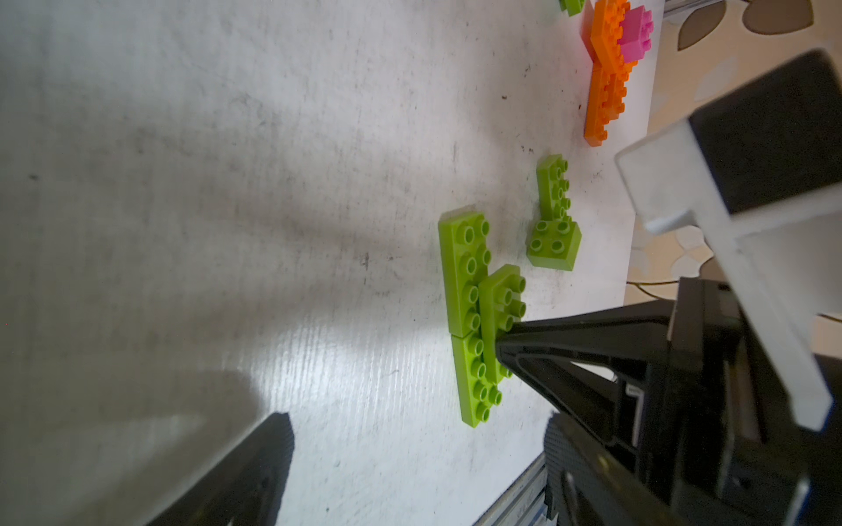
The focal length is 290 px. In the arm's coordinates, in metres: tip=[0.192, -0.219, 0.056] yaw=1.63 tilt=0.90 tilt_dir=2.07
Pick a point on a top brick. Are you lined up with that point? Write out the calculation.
Top brick: at (501, 296)
Where the gripper would land if lowered vertically: (342, 382)
Gap right in the image ≈ 0.087 m
Gap up in the image ≈ 0.023 m
Image right, in the arm's axes = (cos(yaw), sin(yaw)) = (cos(1.63), sin(1.63)) = (-0.059, 0.998)
Image up, in the arm's axes = (-sin(yaw), cos(yaw)) = (-0.998, -0.059)
Move = gap right × image right + gap up × image up = 0.087 × (-0.059, 0.998) + 0.023 × (-0.998, -0.059) = (-0.028, 0.085) m
New position = tip + move = (0.192, -0.219) + (-0.028, 0.085) = (0.164, -0.134) m
Length of the move = √((-0.028)² + 0.085²) = 0.089 m
Lined up (within 0.02 m)? 0.089 ≥ 0.02, so no
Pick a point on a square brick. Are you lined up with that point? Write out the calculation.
Square brick: at (553, 244)
Where the gripper would land if lowered vertically: (342, 382)
Gap right in the image ≈ 0.170 m
Gap up in the image ≈ 0.046 m
Image right, in the arm's axes = (cos(yaw), sin(yaw)) = (cos(1.63), sin(1.63)) = (-0.059, 0.998)
Image up, in the arm's axes = (-sin(yaw), cos(yaw)) = (-0.998, -0.059)
Move = gap right × image right + gap up × image up = 0.170 × (-0.059, 0.998) + 0.046 × (-0.998, -0.059) = (-0.056, 0.167) m
New position = tip + move = (0.192, -0.219) + (-0.056, 0.167) = (0.136, -0.052) m
Length of the move = √((-0.056)² + 0.167²) = 0.176 m
Lined up (within 0.02 m)? 0.176 ≥ 0.02, so no
